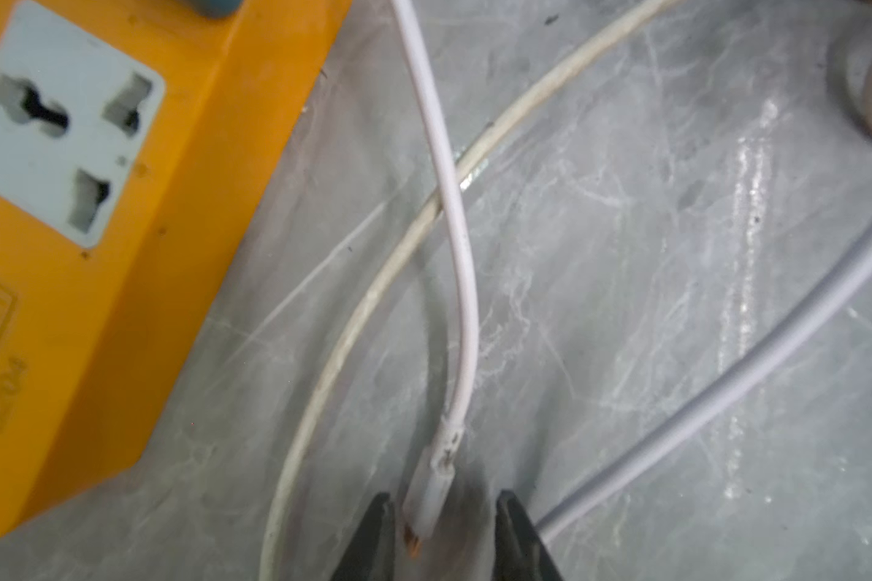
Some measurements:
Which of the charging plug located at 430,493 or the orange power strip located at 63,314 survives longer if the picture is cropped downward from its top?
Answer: The charging plug.
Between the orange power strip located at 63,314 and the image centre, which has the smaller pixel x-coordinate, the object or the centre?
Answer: The object.
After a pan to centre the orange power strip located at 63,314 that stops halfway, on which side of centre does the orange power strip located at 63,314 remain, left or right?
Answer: Left.
